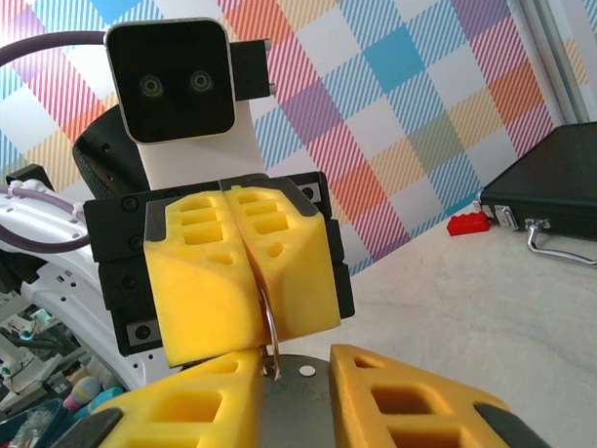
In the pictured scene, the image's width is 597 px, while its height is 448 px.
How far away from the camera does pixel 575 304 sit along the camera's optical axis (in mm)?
420

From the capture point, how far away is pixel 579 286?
0.435m

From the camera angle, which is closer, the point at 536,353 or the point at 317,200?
the point at 317,200

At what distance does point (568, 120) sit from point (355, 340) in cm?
59.5

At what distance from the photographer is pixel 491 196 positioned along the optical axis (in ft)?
1.880

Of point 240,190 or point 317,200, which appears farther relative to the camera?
point 317,200

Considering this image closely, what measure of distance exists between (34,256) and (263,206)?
37.8cm

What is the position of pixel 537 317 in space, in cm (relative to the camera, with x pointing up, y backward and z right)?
(-10.4, -43.1, 26.7)

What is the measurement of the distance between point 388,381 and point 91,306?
0.422 meters

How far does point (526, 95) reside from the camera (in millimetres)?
737

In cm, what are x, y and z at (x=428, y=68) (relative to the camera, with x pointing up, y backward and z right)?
(28.4, -70.3, 23.8)

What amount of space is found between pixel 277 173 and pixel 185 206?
1.992 ft

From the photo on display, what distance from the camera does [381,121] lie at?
72.0 centimetres

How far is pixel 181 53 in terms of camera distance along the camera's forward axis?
0.436 feet

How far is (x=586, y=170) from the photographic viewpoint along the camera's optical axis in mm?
494

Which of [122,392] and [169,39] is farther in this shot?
[122,392]

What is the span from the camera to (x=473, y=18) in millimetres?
686
